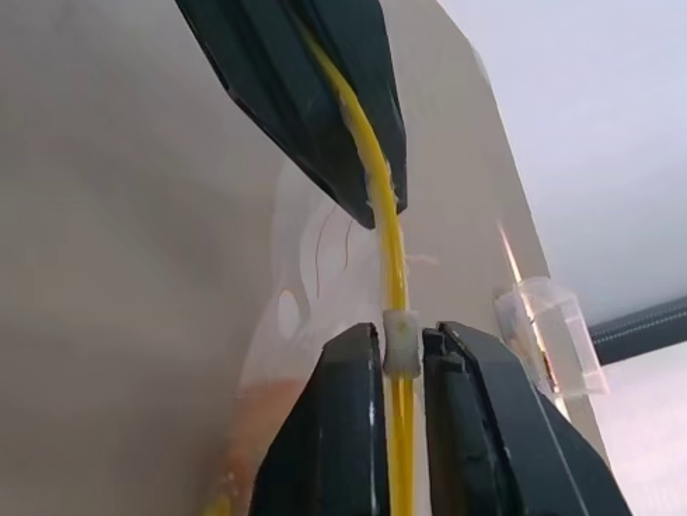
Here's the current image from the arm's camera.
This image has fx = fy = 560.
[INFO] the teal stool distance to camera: no teal stool in view
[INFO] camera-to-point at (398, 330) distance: 10 cm
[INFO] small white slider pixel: (403, 342)
